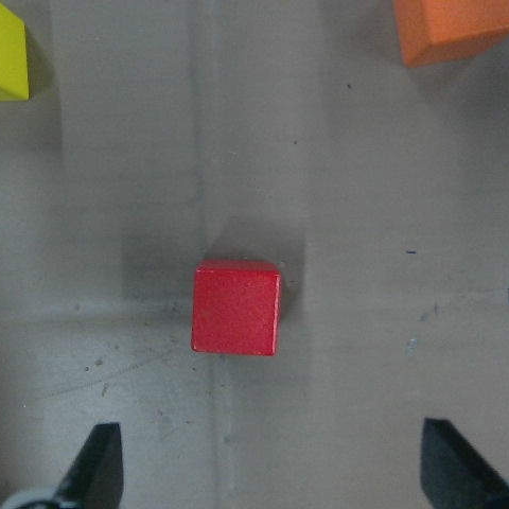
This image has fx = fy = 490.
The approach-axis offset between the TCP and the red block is 12.3 cm.
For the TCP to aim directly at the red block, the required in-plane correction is 1.0 cm to the left and 1.7 cm up.
